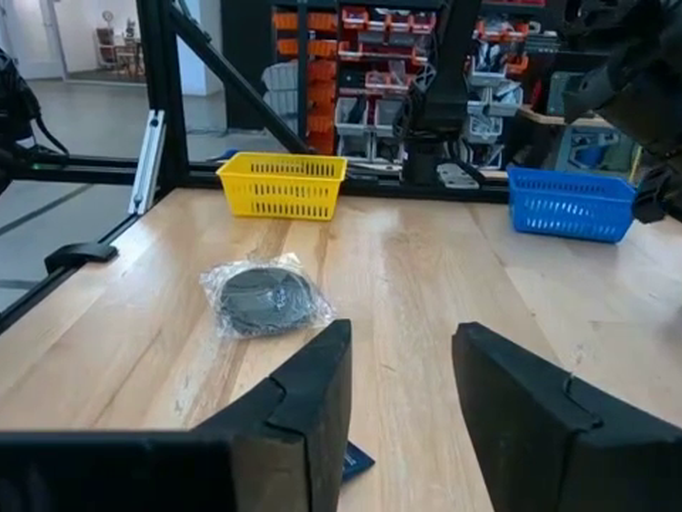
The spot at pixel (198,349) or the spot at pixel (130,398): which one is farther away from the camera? The spot at pixel (198,349)
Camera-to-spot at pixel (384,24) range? 2.067 m
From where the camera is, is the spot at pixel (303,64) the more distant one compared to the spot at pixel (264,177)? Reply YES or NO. YES
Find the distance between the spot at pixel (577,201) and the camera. 0.542 m
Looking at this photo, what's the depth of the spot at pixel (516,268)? 0.484 m
